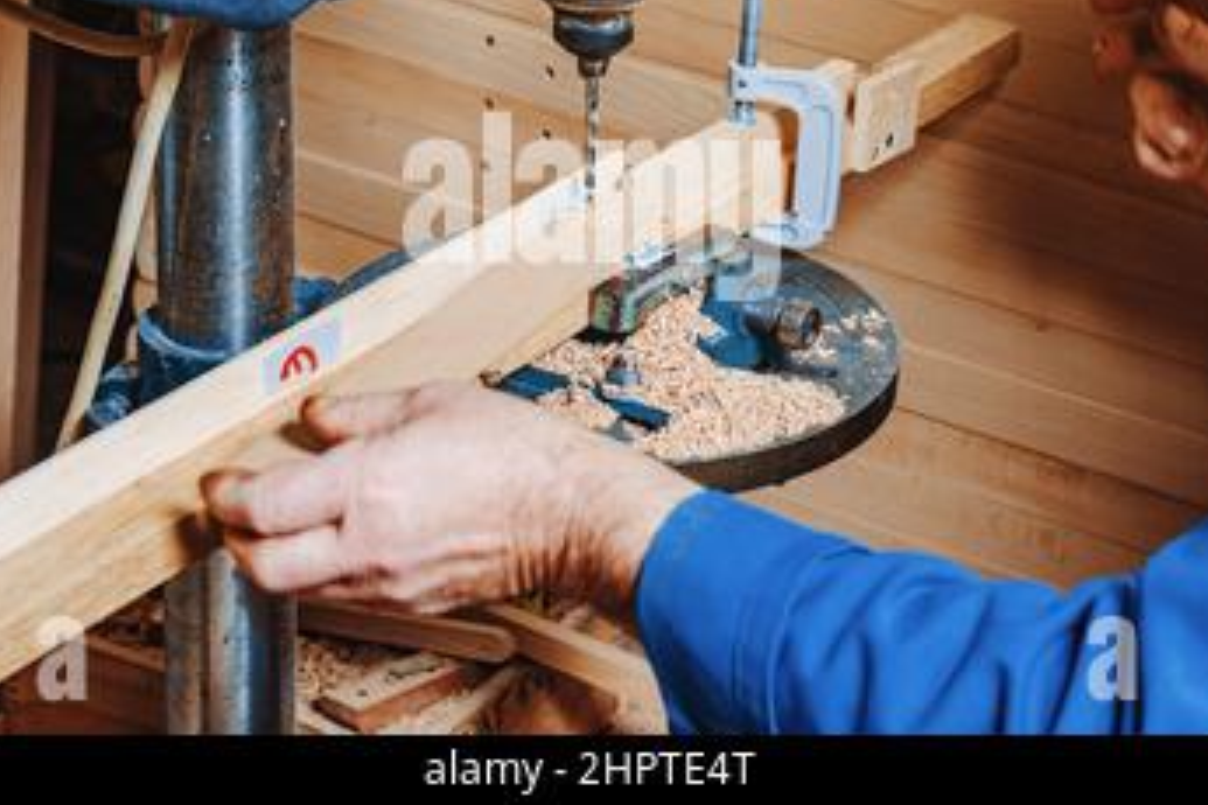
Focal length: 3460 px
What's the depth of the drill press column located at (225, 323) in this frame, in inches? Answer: Looks like 64.3 in.
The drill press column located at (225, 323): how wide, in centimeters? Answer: Close to 6.3 cm.
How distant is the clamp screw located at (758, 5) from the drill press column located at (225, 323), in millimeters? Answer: About 356 mm.
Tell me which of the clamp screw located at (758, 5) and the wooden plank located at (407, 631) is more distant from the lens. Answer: The more distant is the wooden plank.
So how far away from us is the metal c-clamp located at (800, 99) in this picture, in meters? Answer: It's roughly 1.827 m from the lens.
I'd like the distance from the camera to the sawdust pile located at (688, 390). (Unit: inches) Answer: It's about 68.9 in away.
